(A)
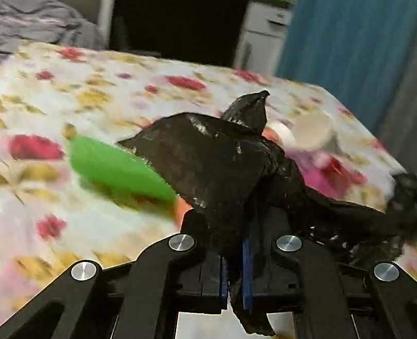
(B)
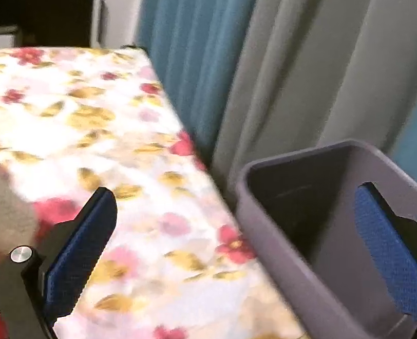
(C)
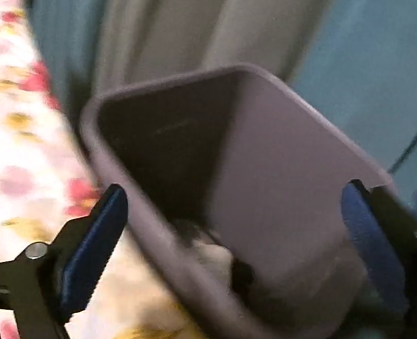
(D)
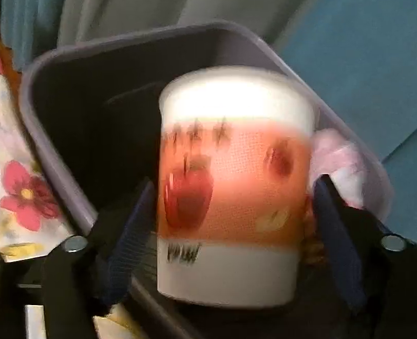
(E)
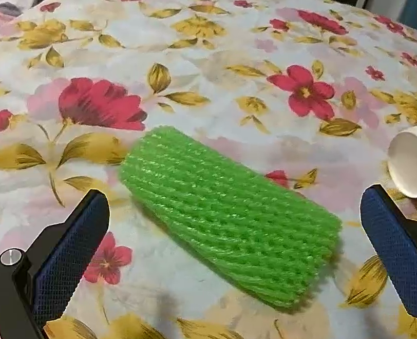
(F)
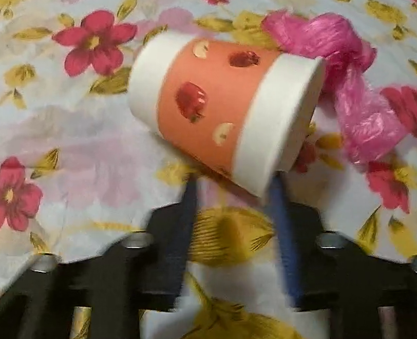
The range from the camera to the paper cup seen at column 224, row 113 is 12.0 cm.
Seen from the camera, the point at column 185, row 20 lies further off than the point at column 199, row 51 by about 10.6 cm.
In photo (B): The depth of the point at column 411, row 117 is 36.5 cm.
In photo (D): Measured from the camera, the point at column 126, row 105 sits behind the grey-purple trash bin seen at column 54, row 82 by 9.0 cm.
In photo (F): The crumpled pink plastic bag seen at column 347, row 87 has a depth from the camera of 17.2 cm.
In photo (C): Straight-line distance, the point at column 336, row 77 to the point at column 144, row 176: 24.4 cm.
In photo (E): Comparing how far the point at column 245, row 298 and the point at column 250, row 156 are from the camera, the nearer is the point at column 245, row 298.
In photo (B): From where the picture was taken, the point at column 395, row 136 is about 39.4 cm away.
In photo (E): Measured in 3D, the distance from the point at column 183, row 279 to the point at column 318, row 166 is 13.1 cm.
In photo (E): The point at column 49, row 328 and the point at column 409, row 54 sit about 54.1 cm from each other.
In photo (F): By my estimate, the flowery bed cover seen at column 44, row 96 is 18.1 cm from the camera.
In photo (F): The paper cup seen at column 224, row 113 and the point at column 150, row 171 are 6.1 cm apart.
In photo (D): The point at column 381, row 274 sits 6.8 cm from the camera.
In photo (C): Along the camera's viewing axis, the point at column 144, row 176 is 35.1 cm out.
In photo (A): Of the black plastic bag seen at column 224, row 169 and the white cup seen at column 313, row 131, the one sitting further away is the white cup.
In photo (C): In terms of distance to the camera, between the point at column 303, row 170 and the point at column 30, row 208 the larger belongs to the point at column 303, row 170.
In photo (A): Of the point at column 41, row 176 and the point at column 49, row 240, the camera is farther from the point at column 41, row 176.
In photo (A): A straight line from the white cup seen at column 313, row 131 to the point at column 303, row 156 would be 6.0 cm long.
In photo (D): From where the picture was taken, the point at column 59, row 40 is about 44.4 cm away.
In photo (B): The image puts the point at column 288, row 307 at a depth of 24.9 cm.
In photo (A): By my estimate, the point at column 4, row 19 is 110.5 cm from the camera.
